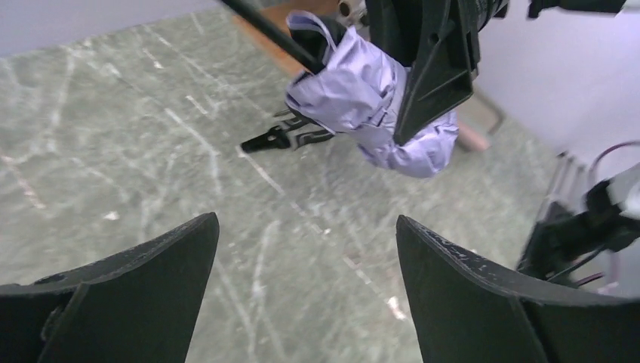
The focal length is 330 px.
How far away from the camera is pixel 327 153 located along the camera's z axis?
0.518 m

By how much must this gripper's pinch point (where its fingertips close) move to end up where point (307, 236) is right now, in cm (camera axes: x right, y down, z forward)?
(-0.9, 5.2, 28.3)

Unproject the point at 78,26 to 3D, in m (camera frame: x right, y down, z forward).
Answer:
(-0.344, -0.225, 0.461)

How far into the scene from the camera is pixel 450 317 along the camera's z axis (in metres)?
0.088

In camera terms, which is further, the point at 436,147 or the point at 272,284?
the point at 272,284

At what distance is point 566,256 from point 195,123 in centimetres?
64.7

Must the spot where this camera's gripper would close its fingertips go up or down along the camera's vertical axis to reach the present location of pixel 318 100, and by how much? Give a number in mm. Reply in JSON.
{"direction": "up", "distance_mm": 73}

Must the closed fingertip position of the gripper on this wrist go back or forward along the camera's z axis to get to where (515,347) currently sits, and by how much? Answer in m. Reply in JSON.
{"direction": "back", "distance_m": 0.089}

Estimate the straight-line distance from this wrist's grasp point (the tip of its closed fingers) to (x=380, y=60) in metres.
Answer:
0.136

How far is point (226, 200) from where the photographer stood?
0.420 metres

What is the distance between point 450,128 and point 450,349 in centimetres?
23.1

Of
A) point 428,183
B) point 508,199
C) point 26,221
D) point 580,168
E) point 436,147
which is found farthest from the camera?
point 580,168

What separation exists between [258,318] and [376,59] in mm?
293

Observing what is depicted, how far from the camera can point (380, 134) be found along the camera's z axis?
261mm

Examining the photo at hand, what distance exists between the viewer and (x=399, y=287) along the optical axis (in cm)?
43.9

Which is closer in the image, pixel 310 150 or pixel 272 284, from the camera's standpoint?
pixel 272 284

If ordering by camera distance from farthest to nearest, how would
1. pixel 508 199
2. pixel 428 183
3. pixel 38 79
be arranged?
pixel 508 199, pixel 428 183, pixel 38 79

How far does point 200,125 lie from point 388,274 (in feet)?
1.102

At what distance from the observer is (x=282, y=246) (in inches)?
16.33

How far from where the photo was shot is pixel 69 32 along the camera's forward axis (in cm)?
45.7

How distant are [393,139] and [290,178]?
22.9 centimetres

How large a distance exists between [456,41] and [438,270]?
0.715 feet

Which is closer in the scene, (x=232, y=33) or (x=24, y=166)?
(x=24, y=166)

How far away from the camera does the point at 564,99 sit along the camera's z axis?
0.708 meters

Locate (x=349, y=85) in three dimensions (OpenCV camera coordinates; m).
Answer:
(0.020, -0.066, 0.217)

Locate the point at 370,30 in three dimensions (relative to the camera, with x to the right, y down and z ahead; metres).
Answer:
(0.045, -0.135, 0.288)

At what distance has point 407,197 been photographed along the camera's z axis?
527 mm
